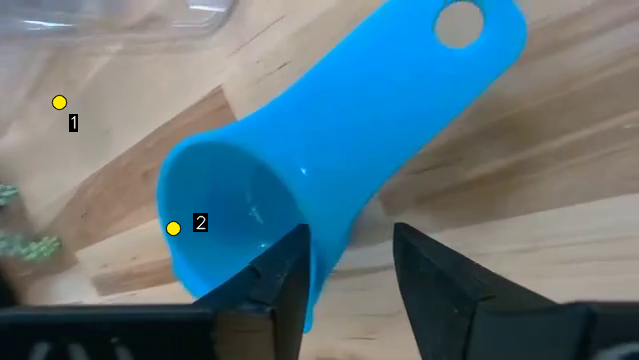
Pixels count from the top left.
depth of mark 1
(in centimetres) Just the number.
20.9
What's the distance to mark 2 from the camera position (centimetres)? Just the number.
12.4
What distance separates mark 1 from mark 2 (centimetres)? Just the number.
15.9
